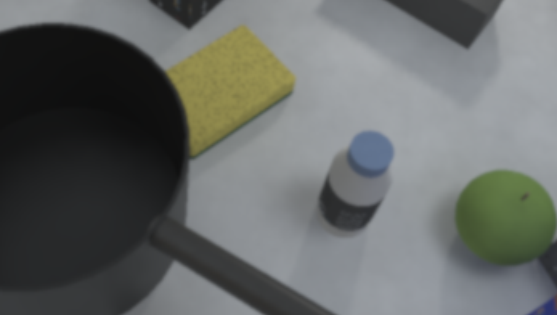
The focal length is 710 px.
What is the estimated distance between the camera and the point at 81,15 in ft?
2.14

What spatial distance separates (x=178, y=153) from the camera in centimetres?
54.5

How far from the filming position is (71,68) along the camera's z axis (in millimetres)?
551

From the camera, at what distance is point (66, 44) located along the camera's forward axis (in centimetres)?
52.4
